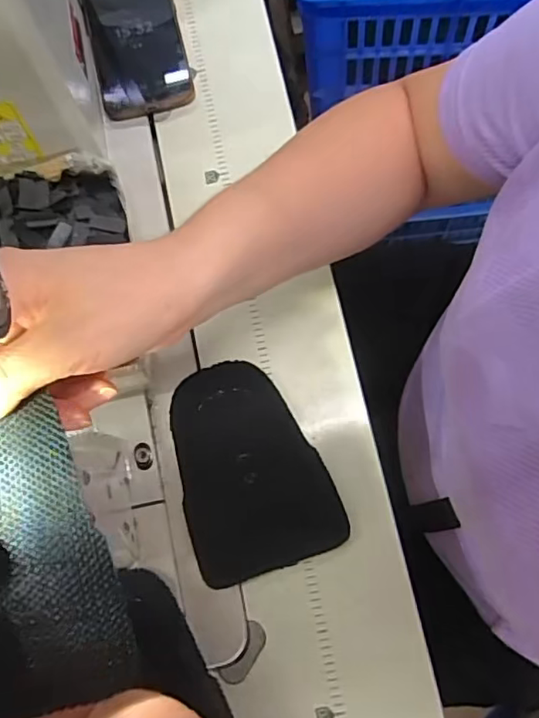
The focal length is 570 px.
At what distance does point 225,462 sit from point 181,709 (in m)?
0.192

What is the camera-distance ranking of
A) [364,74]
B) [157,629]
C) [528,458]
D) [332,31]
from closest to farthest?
[528,458], [157,629], [332,31], [364,74]

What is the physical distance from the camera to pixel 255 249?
0.903 ft

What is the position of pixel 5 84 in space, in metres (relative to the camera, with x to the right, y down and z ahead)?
(-0.163, -0.169, 0.350)

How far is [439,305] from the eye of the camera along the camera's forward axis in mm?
508

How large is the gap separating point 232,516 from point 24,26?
32.5 cm

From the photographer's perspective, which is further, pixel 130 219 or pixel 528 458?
pixel 130 219

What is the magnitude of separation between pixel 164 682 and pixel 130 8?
1.859ft

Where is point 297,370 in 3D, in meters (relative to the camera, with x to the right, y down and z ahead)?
(0.021, 0.009, 0.420)

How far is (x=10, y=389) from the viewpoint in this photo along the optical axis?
0.217 metres

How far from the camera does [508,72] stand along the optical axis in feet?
0.896

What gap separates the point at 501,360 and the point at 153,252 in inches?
6.53

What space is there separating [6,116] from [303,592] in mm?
371

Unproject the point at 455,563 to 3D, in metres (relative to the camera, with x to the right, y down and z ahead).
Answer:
(0.155, 0.171, 0.471)

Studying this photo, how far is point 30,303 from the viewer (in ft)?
0.743

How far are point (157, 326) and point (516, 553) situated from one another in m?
0.185

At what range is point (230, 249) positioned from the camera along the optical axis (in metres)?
0.260

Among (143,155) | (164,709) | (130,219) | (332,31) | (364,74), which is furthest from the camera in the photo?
(364,74)

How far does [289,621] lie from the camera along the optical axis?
38.0 cm

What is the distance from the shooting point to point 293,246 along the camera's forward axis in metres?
0.306

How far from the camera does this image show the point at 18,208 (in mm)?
397

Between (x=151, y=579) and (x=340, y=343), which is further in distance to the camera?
(x=340, y=343)

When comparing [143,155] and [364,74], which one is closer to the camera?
[143,155]
